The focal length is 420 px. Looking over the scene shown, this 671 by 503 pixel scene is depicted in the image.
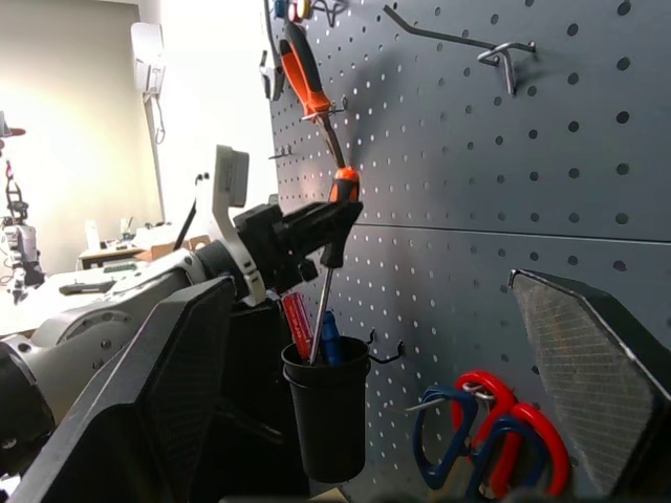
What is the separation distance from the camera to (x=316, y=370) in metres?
0.35

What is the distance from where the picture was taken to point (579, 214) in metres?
0.23

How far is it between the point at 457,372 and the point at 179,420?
0.33m

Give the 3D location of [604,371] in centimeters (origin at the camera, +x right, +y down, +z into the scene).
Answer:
(4.9, 2.1, 7.2)

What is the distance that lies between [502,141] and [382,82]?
16.1 cm

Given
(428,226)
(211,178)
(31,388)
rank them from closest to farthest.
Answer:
1. (31,388)
2. (211,178)
3. (428,226)

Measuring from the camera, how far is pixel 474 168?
0.30 meters

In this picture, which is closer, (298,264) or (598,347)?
(598,347)

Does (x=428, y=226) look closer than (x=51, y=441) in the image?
No

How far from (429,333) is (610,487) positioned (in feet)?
1.07

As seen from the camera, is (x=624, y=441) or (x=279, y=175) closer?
(x=624, y=441)

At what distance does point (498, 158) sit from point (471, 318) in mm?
129

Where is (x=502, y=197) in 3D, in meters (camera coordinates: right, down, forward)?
(0.119, -0.038, 0.281)

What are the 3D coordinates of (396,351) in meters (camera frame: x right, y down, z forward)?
(0.074, 0.108, 0.451)

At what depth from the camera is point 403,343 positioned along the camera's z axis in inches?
17.27

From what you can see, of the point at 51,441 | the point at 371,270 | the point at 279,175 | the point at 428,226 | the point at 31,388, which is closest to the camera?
the point at 51,441

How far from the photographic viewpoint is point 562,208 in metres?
0.24

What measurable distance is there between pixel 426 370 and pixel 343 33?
363 millimetres

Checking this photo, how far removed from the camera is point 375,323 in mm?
479

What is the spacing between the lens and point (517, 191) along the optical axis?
0.27 meters

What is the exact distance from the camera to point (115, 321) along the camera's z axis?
0.24 meters

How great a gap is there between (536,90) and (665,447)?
9.08 inches

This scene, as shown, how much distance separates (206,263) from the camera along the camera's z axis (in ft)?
0.94
